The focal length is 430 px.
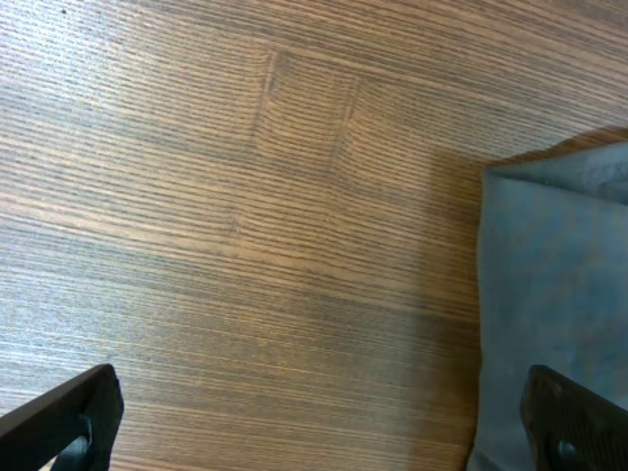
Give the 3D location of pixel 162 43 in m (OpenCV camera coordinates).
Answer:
(-0.061, -0.077, 0.171)

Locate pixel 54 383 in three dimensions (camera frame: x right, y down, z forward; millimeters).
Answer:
(-130, 74, 214)

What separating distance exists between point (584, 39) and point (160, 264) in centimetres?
21.7

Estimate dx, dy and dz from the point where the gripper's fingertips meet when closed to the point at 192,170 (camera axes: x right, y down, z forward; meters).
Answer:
(-0.055, -0.062, 0.093)

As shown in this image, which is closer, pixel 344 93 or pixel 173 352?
pixel 344 93

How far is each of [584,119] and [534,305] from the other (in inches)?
3.82

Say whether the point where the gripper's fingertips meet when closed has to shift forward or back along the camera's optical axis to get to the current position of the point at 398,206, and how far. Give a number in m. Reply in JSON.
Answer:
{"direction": "forward", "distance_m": 0.105}

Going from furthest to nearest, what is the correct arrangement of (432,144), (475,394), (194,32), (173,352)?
(475,394), (173,352), (432,144), (194,32)

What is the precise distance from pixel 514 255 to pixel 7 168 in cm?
23.7

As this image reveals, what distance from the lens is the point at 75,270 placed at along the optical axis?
0.197 m

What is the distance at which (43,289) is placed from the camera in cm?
19.9

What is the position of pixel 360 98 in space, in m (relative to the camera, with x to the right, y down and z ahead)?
(0.020, -0.059, 0.184)

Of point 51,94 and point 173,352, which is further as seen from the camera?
point 173,352

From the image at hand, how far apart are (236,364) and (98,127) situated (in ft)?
0.422

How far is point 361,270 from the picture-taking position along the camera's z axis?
209mm

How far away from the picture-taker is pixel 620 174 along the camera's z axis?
0.202m

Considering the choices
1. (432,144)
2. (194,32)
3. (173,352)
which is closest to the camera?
(194,32)

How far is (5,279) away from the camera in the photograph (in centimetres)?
19.6

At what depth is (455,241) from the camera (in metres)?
0.209

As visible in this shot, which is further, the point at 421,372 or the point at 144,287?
the point at 421,372

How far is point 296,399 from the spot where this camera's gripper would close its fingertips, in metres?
0.145

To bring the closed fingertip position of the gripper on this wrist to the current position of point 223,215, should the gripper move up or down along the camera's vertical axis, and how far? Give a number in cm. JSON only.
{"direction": "up", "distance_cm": 4.3}

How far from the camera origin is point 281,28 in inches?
6.82

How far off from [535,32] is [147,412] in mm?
262

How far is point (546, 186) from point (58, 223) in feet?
0.743

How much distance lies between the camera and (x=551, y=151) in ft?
0.651

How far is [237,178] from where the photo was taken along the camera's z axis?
190mm
